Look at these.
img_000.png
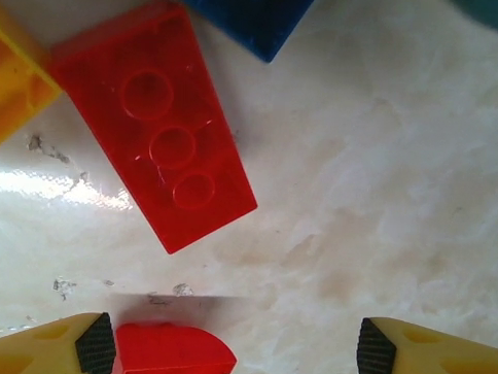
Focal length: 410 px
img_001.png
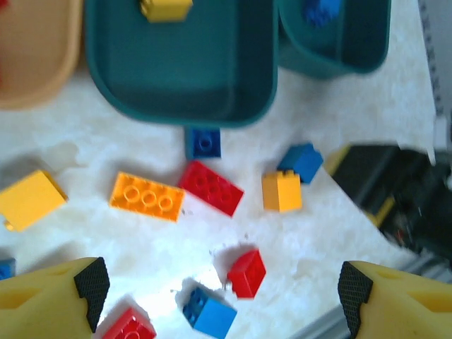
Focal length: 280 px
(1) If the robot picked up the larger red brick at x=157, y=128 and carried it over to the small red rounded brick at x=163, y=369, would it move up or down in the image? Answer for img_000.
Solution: Down
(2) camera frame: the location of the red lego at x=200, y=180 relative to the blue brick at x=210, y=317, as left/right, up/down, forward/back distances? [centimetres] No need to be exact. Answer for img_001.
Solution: Left 1 cm, up 13 cm, forward 1 cm
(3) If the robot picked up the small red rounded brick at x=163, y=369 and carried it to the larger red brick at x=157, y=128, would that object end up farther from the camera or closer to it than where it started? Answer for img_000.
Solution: Closer
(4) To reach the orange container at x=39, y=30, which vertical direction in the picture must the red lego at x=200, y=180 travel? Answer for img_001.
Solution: Up
